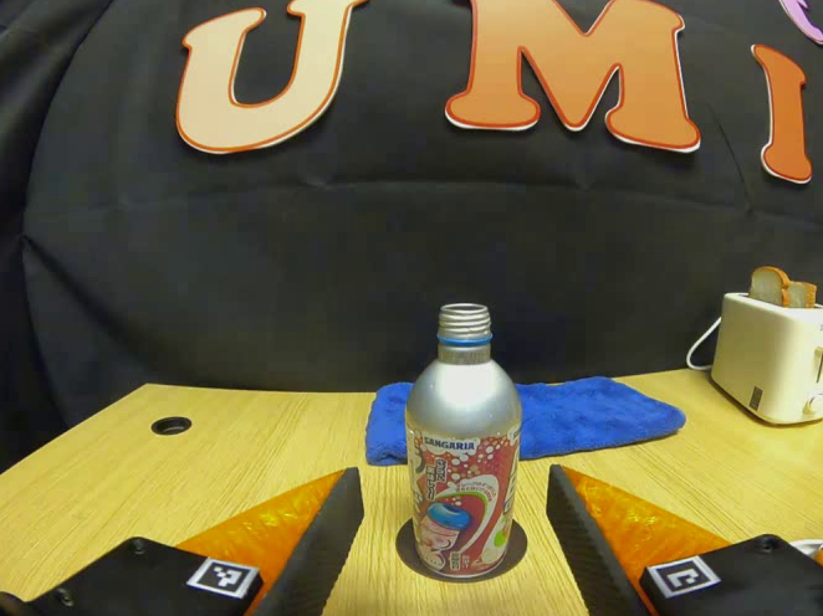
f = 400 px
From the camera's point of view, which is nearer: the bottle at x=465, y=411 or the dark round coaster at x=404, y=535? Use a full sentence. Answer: Weighing the bottle at x=465, y=411 against the dark round coaster at x=404, y=535 for camera distance, the nearer is the bottle.
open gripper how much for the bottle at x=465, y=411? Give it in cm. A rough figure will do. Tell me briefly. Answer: Measured across, the bottle at x=465, y=411 comes to 5 cm.
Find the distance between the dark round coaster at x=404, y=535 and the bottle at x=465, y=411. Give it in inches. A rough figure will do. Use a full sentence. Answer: The actual distance between the dark round coaster at x=404, y=535 and the bottle at x=465, y=411 is close to 6 in.
